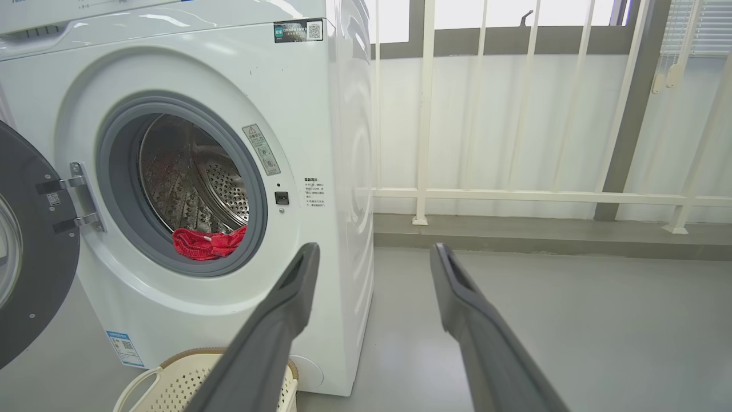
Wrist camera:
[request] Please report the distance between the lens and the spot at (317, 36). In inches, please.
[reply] 13.8 in from the camera.
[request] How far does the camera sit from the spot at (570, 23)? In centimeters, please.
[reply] It's roughly 101.1 cm from the lens.
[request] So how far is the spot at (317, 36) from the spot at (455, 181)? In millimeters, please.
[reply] Looks like 1012 mm.
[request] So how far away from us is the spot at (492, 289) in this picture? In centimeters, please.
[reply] Its depth is about 92.0 cm.
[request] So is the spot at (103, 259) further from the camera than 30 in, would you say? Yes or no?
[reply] no
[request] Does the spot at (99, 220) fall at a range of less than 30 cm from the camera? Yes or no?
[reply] no
